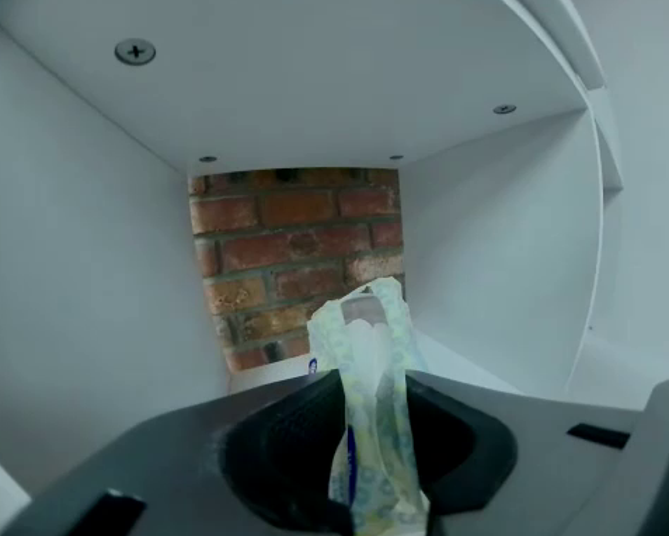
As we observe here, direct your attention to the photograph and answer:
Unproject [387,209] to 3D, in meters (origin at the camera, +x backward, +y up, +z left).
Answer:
(-0.375, 0.109, -0.097)

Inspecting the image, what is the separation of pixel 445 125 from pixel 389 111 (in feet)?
0.167

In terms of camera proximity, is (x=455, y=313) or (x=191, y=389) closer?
(x=191, y=389)

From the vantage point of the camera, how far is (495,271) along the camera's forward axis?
15.3 cm

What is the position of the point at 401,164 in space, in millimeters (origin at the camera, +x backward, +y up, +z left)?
(-249, 135, -84)

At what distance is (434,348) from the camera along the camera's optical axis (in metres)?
0.235

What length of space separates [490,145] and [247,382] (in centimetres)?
34.7

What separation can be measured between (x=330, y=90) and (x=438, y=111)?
7.3 centimetres

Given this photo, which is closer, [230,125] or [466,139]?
[230,125]

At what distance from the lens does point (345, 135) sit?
0.502 feet

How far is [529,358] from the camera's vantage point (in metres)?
0.125

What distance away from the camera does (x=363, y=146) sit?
18.1 cm

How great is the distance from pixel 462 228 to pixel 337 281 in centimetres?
22.9

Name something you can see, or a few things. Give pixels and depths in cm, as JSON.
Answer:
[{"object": "brick wall", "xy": [293, 243], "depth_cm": 33.3}]

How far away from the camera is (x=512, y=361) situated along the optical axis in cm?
14.1

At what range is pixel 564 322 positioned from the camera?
9.7cm

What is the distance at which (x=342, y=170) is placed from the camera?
33.5 centimetres

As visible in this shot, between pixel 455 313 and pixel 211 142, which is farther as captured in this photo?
pixel 455 313
